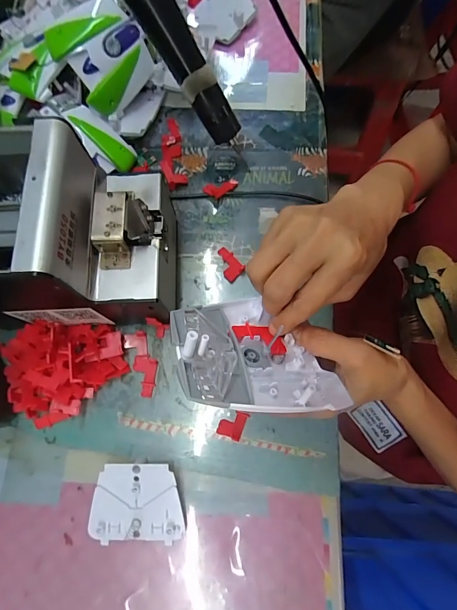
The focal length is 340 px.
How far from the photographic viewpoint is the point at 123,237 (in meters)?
0.267

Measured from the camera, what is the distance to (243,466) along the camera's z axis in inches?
12.14

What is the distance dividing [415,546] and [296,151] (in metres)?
0.611

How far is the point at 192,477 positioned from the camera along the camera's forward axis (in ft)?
1.006

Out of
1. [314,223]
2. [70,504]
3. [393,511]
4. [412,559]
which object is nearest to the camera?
[314,223]

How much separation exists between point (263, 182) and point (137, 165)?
15.1 centimetres

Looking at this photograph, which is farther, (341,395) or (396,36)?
(396,36)

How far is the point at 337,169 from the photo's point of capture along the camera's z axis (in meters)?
1.090

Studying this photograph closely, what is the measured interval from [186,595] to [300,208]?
0.324m

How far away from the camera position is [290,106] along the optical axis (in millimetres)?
420

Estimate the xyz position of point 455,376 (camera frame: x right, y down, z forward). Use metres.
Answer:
(0.174, 0.055, 0.257)

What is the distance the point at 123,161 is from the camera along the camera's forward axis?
390mm

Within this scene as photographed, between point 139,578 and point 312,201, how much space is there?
1.320 ft

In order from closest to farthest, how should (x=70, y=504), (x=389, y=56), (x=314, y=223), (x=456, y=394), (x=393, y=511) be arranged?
(x=314, y=223)
(x=456, y=394)
(x=70, y=504)
(x=393, y=511)
(x=389, y=56)

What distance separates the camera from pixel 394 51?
0.788 metres

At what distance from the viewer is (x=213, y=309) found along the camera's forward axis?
23.9 cm

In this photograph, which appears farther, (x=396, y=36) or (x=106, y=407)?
(x=396, y=36)

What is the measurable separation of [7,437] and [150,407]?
140 mm

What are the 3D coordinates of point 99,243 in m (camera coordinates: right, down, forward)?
(-0.102, -0.049, 0.265)

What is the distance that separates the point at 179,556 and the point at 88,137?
427 mm

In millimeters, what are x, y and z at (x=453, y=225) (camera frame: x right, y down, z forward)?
(180, -63, 267)

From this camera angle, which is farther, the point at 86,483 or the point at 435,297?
the point at 86,483

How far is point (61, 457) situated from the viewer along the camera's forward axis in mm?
315
